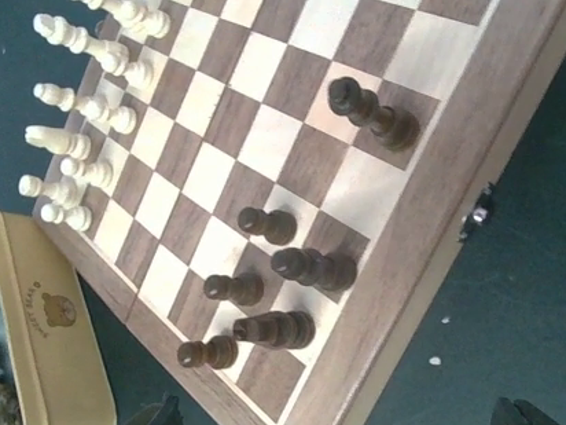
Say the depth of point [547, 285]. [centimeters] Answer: Approx. 19.4 cm.
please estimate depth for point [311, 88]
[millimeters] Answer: Approx. 251 mm.
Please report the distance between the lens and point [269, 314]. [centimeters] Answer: Approx. 21.8 cm.
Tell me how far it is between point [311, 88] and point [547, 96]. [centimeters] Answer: Approx. 10.2 cm.
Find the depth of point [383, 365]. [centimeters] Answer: Approx. 21.7 cm.
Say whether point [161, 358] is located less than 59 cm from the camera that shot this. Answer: Yes.
